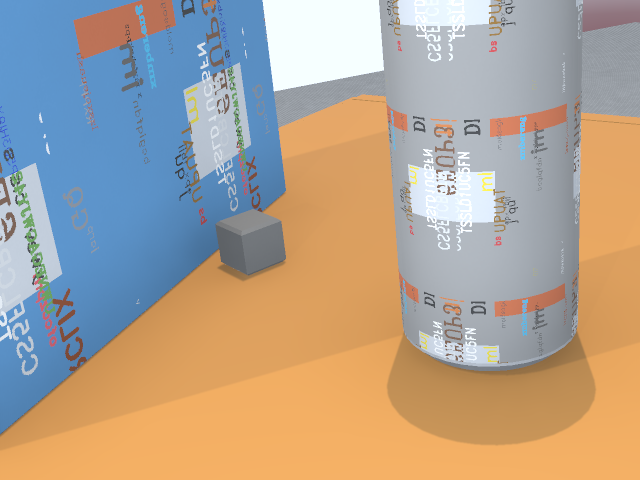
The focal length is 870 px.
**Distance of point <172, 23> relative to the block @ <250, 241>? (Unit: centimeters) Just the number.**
8.4

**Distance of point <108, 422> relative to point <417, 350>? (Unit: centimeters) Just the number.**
9.4

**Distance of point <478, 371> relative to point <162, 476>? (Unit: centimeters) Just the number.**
9.4

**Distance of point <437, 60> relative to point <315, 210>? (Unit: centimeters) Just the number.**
17.5

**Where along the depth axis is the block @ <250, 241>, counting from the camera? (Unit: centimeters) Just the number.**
32.3

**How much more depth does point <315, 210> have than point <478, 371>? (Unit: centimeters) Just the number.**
13.4

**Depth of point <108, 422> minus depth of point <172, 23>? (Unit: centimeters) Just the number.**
-6.7

